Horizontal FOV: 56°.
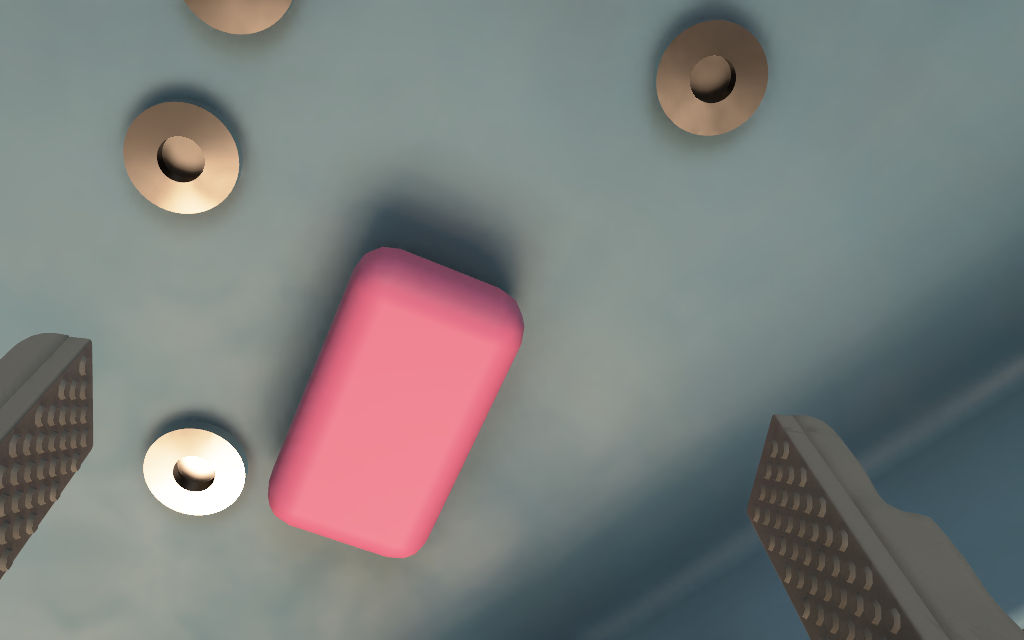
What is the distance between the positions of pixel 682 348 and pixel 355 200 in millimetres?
85

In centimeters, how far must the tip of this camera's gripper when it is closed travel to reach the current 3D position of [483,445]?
7.9

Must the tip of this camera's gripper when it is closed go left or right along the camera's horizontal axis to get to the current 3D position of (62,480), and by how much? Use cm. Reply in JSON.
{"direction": "left", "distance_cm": 5.5}

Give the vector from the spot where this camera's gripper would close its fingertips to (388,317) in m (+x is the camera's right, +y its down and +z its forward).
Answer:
(-0.013, -0.019, 0.041)

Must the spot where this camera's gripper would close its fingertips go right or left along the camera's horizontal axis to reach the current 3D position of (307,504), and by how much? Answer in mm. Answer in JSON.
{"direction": "left", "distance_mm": 34}

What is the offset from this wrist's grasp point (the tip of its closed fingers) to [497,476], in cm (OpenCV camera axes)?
(0.9, 2.1, 8.2)

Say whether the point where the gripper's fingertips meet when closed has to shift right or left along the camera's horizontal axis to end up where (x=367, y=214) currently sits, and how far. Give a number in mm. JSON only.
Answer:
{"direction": "left", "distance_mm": 20}

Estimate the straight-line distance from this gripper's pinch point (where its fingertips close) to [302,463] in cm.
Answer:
6.5

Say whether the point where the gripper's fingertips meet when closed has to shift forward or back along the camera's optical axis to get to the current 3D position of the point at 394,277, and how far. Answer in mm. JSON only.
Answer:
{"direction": "forward", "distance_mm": 40}

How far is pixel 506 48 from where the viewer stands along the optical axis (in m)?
0.206

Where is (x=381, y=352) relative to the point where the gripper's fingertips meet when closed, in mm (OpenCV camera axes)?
(-15, -11, 44)

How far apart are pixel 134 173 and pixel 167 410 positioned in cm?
5.9

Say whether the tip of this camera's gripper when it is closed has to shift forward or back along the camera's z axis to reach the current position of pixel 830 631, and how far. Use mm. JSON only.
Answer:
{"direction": "back", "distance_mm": 30}

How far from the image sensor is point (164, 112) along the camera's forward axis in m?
0.202

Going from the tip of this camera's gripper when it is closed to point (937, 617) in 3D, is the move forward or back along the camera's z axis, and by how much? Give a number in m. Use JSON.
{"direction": "back", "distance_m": 0.047}

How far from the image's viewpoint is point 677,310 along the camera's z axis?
0.755ft

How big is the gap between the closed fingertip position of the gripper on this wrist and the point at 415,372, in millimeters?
47

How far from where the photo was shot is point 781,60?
0.210 meters

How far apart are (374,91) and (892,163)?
0.117 meters

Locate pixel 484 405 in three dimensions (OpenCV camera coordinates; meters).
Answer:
(-0.006, 0.019, 0.214)
